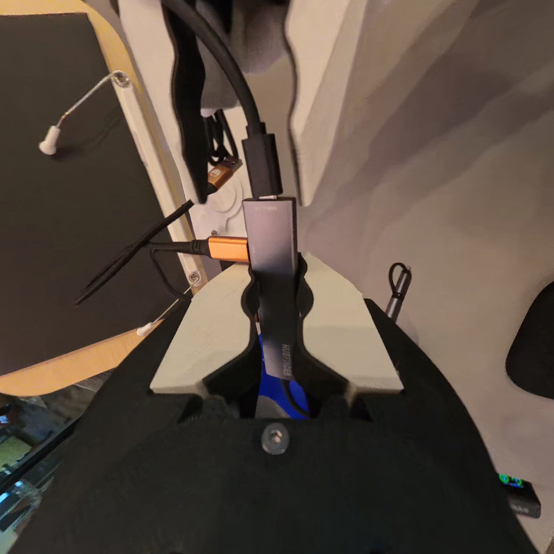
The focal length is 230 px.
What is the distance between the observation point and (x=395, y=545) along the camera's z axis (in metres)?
0.037

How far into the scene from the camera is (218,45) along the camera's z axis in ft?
0.246

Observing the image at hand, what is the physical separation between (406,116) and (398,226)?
0.132 metres

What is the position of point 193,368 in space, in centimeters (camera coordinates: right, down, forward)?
(-2.4, 2.6, 6.7)

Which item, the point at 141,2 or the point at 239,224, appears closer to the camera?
the point at 141,2

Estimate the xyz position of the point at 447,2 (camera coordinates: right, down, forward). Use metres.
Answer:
(0.171, -0.275, 0.233)

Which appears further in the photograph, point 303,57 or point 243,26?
point 243,26

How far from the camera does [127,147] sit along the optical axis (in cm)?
22.9

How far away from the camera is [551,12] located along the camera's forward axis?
0.212 meters

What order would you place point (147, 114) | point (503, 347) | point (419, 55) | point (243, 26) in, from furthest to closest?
point (503, 347)
point (419, 55)
point (147, 114)
point (243, 26)

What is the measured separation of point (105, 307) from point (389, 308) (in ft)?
1.045

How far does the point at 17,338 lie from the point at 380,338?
334 mm

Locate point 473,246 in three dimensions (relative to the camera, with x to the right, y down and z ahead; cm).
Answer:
(25.4, -3.9, 30.1)

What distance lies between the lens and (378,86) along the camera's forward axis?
277 mm

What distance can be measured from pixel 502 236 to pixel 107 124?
453 mm

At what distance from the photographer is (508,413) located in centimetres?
36.5

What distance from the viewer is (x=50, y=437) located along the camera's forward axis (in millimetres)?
3740

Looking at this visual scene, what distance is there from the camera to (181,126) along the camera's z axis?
86 millimetres

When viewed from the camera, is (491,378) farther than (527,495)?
No

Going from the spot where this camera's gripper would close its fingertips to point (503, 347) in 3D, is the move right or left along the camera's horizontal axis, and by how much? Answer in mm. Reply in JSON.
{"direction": "right", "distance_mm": 324}

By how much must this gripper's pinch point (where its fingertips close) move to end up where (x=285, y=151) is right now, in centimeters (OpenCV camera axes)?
(1.2, -17.5, 20.1)

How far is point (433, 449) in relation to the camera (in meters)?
0.051

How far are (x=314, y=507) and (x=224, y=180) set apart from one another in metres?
0.177

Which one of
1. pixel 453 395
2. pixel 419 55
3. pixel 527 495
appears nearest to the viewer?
pixel 453 395

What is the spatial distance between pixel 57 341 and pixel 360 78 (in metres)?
0.452

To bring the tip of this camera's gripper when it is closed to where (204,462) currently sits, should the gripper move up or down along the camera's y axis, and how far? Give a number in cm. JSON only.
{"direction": "down", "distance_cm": 4.7}

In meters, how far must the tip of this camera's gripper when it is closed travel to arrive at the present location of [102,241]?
0.205
